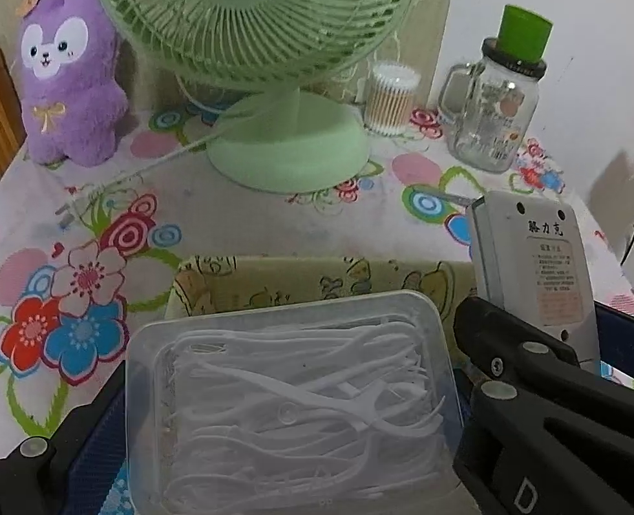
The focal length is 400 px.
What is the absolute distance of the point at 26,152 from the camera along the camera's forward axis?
39.2cm

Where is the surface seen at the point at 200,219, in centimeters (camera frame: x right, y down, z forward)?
(-10.3, -3.4, 33.9)

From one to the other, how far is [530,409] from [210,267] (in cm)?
15.7

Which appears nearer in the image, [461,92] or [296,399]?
[296,399]

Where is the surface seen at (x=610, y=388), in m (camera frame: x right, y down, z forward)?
(0.062, 0.027, 0.064)

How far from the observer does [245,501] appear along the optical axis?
0.085 meters

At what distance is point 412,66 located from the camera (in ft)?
1.514

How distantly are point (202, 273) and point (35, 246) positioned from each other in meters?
0.235

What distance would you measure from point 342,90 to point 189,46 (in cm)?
27.9

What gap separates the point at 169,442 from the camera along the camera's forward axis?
91 millimetres

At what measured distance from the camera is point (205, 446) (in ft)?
0.301

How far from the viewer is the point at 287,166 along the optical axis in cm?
37.0

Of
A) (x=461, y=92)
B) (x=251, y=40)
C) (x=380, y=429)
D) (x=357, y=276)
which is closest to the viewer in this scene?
(x=380, y=429)

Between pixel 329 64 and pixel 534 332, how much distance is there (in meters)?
0.233

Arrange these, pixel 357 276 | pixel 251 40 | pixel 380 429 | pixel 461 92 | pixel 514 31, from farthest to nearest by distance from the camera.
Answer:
pixel 461 92 → pixel 514 31 → pixel 251 40 → pixel 357 276 → pixel 380 429

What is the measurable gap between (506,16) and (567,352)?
0.360 m

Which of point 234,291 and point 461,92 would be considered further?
point 461,92

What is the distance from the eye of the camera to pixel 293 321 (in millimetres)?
111

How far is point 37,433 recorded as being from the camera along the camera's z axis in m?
0.205

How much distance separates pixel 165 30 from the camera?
213 mm

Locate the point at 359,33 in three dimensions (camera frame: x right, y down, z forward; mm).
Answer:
(30, -147, 231)

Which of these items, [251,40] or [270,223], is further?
[270,223]

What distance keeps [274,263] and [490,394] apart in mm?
137
